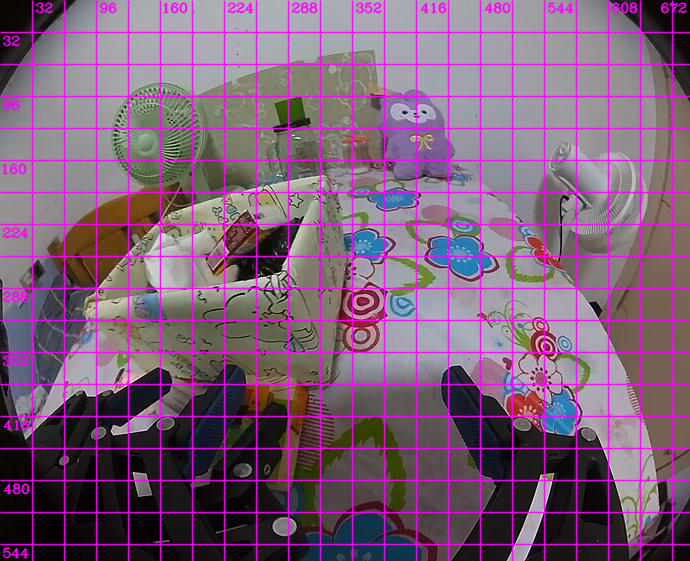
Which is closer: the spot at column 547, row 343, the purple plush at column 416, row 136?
The spot at column 547, row 343.
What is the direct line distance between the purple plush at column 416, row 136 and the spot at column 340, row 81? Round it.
23 cm.
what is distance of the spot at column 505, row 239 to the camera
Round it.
27 cm.
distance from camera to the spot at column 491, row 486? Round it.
11 cm.
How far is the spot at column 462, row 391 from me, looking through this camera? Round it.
9 cm.
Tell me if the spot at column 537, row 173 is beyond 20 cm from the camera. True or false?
True.
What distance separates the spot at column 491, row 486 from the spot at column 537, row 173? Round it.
77 cm.
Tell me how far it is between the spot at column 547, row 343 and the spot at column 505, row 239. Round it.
15 cm.
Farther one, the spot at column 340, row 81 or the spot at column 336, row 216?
The spot at column 340, row 81.
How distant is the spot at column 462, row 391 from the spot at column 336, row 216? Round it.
18 cm.
